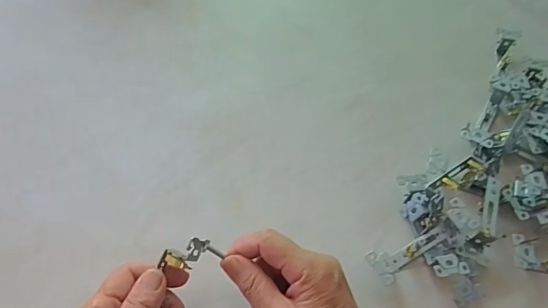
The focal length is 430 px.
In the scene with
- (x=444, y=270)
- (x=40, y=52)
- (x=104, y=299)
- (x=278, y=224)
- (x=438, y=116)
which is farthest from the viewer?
(x=40, y=52)

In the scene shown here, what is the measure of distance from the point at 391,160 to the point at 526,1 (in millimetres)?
343

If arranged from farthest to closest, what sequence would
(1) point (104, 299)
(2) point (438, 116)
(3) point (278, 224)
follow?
(2) point (438, 116) > (3) point (278, 224) > (1) point (104, 299)

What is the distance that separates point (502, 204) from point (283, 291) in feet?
0.810

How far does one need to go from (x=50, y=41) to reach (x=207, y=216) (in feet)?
1.101

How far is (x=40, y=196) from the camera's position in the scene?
440 millimetres

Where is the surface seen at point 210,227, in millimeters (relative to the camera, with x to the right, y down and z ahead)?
(-64, 73, 430)

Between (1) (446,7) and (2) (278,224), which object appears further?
(1) (446,7)

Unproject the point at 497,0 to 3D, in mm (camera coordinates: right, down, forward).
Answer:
(312, -214, 603)

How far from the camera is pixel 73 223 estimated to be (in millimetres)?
424

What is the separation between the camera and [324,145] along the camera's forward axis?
1.587 feet

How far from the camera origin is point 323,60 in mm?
556

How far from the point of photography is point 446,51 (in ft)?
1.835

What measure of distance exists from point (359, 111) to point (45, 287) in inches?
14.71

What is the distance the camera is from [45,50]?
0.556 m

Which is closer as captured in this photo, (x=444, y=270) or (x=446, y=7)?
(x=444, y=270)

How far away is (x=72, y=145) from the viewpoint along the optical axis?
47.3 centimetres

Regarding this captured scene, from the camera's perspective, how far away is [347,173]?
1.517ft

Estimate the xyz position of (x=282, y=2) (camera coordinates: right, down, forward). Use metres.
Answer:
(0.012, -0.215, 0.614)

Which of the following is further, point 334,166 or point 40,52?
point 40,52

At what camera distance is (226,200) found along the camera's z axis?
447 mm

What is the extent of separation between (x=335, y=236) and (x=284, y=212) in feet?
0.185

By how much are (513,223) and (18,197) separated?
49.5cm
